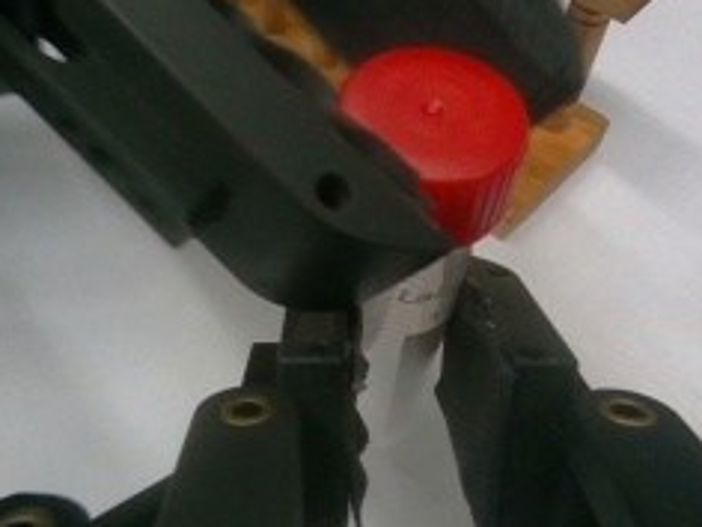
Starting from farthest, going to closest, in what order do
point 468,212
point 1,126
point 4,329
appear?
point 1,126 → point 4,329 → point 468,212

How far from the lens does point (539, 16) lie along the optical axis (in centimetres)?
7.2

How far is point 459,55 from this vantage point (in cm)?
7.6

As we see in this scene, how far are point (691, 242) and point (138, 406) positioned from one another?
0.206 m

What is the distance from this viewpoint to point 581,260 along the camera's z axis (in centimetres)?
23.8

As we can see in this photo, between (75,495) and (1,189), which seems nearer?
(75,495)

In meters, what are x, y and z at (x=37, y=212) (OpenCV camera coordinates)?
(-0.120, -0.019, 0.243)

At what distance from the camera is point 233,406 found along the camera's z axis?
0.071 metres

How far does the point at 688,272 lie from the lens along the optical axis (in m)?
0.237

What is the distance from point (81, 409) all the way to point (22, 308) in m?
0.046

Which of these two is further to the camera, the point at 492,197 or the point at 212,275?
the point at 212,275

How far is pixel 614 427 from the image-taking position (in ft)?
0.221

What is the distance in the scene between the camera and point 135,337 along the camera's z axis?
215 mm

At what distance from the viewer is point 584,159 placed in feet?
0.858

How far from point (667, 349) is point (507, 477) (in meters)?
0.169

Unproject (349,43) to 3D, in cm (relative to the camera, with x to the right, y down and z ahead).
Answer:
(0.0, -2.9, 8.7)

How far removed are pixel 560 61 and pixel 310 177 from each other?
3.2 centimetres
